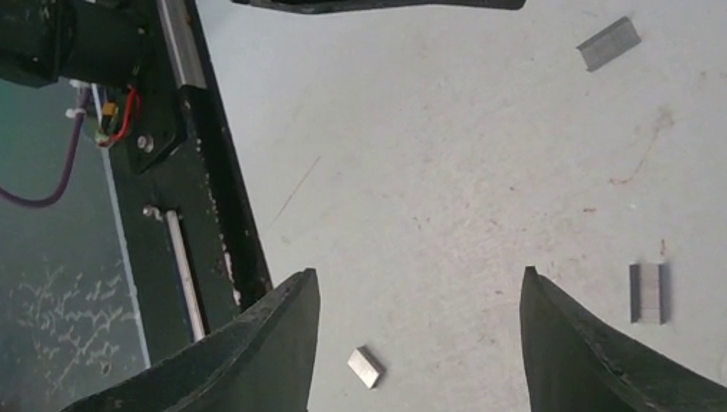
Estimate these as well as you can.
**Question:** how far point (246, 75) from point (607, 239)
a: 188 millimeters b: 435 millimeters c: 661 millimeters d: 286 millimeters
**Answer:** d

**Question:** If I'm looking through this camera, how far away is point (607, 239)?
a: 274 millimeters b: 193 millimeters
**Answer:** a

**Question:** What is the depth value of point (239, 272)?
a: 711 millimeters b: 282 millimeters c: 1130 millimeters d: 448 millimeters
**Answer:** d

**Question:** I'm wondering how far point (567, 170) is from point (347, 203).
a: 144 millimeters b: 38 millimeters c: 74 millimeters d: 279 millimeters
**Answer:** a

